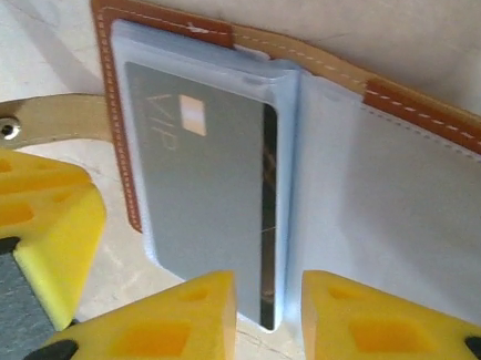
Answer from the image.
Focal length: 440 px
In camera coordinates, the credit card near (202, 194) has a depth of 14 cm.
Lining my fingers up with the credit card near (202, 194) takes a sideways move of 2 cm left.
